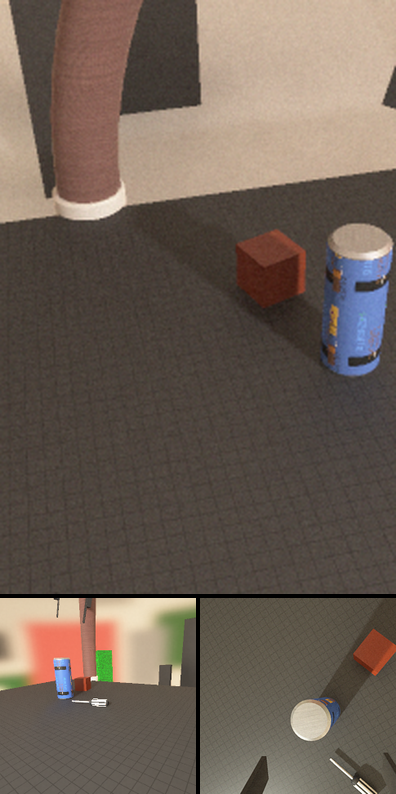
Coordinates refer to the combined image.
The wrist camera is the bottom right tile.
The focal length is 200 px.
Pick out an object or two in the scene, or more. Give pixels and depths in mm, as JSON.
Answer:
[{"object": "screwdriver", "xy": [356, 781], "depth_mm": 340}, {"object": "block", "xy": [374, 652], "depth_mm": 297}, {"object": "can", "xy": [314, 717], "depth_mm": 243}]

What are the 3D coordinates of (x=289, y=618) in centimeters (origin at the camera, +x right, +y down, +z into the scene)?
(-1.6, -15.3, 39.3)

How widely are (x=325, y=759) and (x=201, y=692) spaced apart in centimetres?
30.2

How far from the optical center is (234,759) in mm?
434

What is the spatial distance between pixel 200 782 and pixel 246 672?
0.262m

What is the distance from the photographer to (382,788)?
34.3cm

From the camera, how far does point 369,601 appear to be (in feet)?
1.131

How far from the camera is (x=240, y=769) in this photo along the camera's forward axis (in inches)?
16.95

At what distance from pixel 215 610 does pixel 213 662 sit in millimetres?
109

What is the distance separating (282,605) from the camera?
1.302 ft

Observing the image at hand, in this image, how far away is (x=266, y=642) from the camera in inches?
16.08

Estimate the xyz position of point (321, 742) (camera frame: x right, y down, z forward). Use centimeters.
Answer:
(4.6, 9.1, 37.7)

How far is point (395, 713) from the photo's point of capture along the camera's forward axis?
1.095 feet

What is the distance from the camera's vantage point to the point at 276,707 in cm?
40.4
